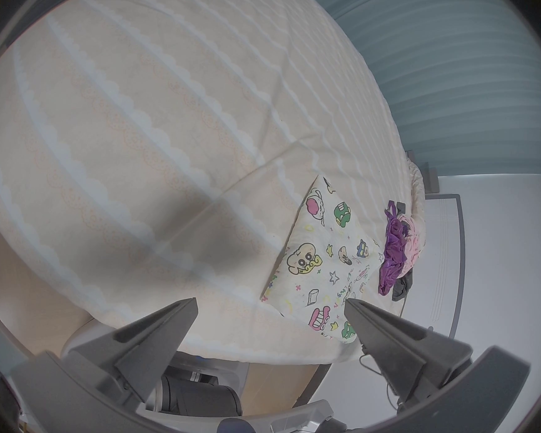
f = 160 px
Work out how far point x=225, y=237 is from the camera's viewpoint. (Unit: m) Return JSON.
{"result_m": 0.171}
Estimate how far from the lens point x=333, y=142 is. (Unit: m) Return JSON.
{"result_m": 0.314}
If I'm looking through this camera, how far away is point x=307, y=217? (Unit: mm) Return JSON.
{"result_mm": 220}
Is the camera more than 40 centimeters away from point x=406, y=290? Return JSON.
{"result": true}
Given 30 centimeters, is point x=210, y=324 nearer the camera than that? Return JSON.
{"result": true}
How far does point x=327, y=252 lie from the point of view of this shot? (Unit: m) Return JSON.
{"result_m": 0.227}
